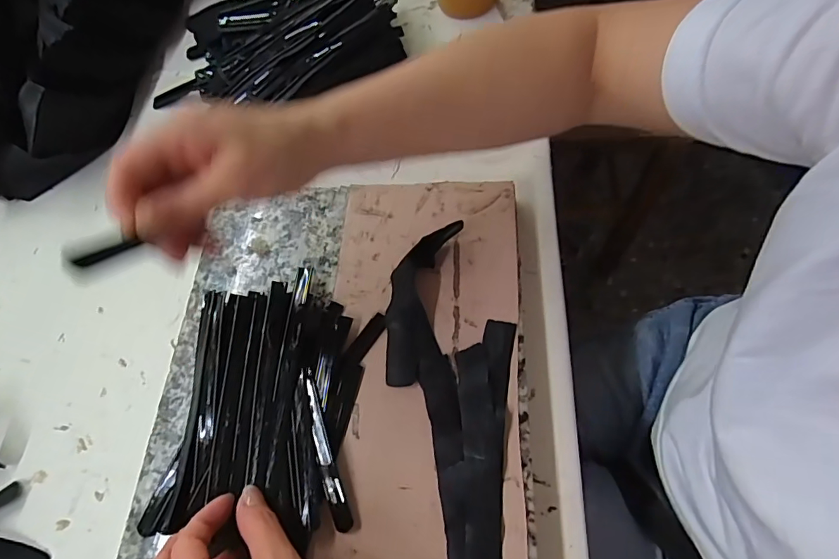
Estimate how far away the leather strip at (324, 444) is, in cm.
32.8
